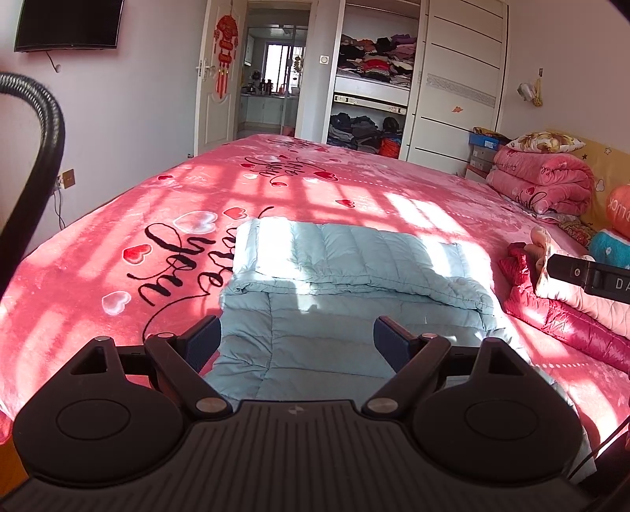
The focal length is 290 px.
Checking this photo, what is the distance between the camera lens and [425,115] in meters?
2.158

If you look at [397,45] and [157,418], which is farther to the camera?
[397,45]

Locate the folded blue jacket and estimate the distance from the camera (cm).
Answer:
[347, 276], 34.4 cm

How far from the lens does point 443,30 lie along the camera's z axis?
1.727 m

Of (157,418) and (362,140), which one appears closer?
(157,418)

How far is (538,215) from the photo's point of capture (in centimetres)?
100.9

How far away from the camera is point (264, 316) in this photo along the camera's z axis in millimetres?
298

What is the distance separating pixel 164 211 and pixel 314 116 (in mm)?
2337

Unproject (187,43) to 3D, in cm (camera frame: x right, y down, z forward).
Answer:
(-84.8, -159.4, 171.1)

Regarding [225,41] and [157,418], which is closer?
[157,418]

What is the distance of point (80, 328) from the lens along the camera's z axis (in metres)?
0.253

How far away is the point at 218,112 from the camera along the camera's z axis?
2.468m

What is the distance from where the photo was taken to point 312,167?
3.124 ft

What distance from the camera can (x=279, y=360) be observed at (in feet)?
0.809

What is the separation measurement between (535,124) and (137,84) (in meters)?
2.777

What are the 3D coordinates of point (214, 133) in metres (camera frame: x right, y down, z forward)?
(-0.784, -1.115, 2.534)

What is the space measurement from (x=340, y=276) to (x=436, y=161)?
8.025 feet

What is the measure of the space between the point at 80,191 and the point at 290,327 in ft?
5.065
